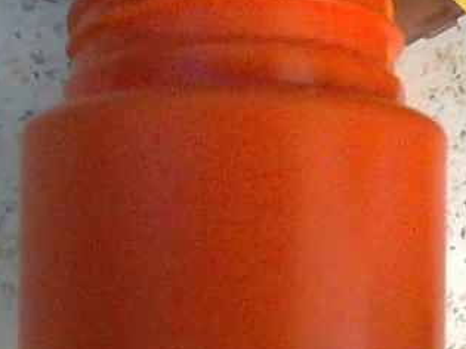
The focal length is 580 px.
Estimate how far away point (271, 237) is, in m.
0.051
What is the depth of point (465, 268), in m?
0.162
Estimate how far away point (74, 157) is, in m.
0.053
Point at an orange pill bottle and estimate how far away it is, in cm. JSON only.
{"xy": [234, 317], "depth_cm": 5.1}
